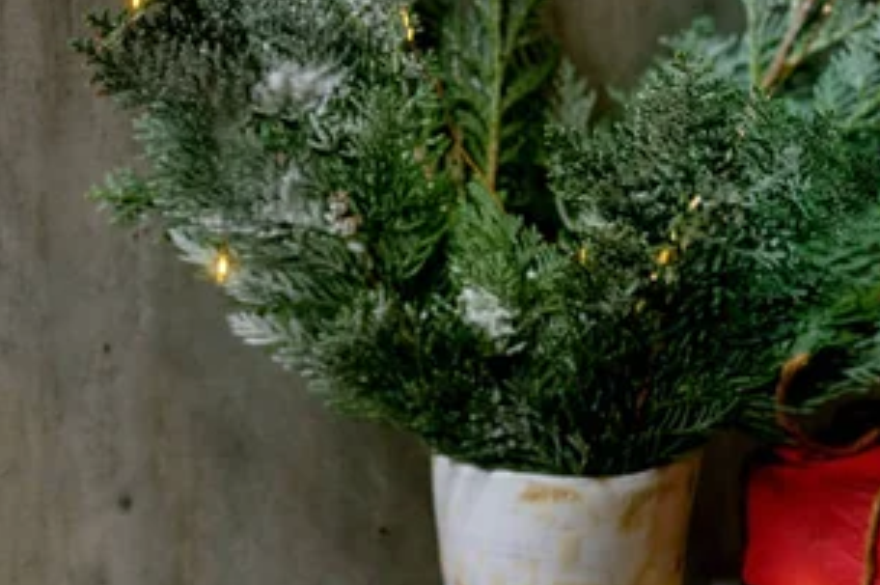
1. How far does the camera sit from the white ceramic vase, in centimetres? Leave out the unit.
119.6
